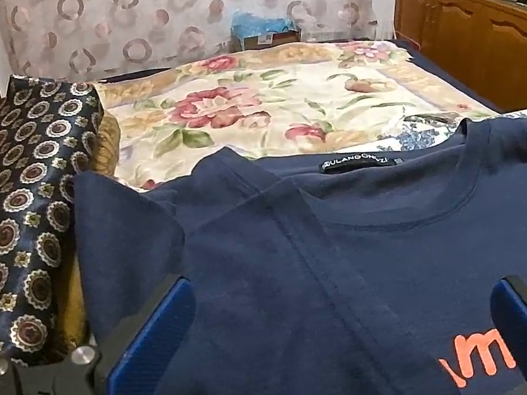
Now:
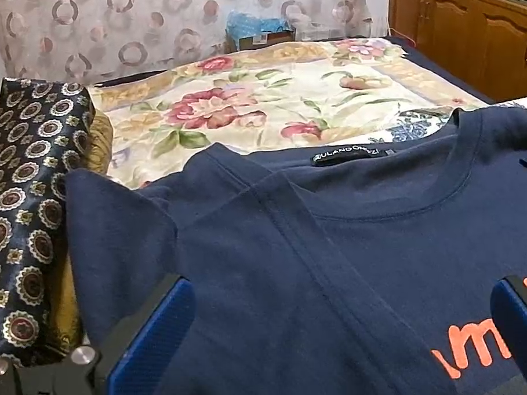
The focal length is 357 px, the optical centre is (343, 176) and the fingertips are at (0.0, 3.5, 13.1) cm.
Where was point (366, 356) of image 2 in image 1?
[371, 365]
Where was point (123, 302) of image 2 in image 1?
[129, 305]
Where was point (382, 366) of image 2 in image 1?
[387, 375]
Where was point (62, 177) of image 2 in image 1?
[71, 179]
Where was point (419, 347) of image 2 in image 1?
[425, 356]
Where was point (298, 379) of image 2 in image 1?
[302, 386]
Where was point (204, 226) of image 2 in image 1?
[210, 231]
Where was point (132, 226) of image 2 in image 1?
[140, 230]
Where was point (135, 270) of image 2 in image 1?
[142, 275]
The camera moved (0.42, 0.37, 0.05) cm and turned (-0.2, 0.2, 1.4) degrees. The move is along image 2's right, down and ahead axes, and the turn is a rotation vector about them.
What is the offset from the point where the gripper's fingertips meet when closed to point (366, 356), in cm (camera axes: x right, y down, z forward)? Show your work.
Match in image 1: (371, 365)
Lens distortion: too large to triangulate
Depth ≈ 13.6 cm
Right of the camera ≈ 0.9 cm
Down from the camera ≈ 7.6 cm
Offset = (right, down, depth) − fingertips = (0.9, 7.6, 13.6) − (0.0, 3.5, 13.1) = (0.9, 4.1, 0.5) cm
Between the fingers? no
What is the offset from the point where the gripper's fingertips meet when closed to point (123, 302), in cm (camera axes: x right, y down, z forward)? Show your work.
Match in image 1: (129, 305)
Lens distortion: too large to triangulate
Depth ≈ 12.5 cm
Right of the camera ≈ -9.5 cm
Down from the camera ≈ 5.4 cm
Offset = (right, down, depth) − fingertips = (-9.5, 5.4, 12.5) − (0.0, 3.5, 13.1) = (-9.5, 1.9, -0.6) cm
Between the fingers? no
